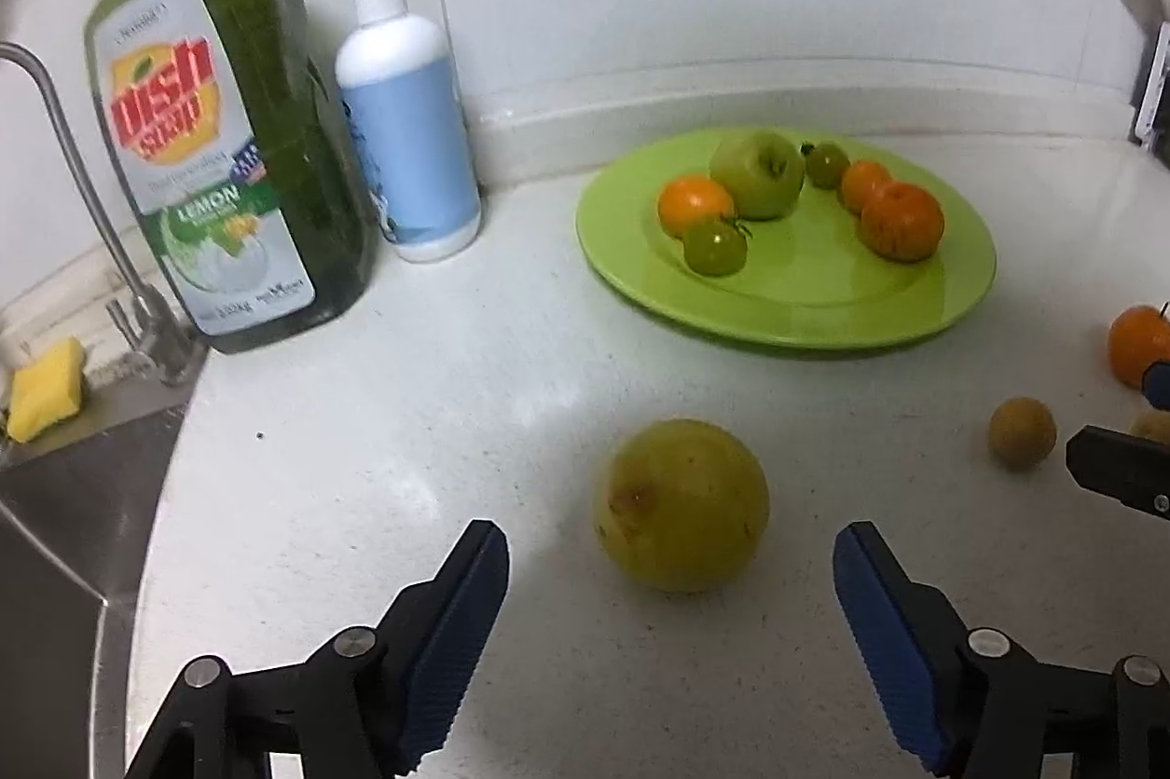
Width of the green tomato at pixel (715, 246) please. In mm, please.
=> 29 mm
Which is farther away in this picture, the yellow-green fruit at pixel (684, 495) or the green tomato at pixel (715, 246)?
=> The green tomato
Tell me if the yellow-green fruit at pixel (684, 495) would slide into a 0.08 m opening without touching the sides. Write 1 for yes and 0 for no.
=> 1
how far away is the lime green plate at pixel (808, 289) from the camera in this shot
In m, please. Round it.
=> 0.26 m
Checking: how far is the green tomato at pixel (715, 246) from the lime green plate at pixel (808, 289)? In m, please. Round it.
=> 0.05 m
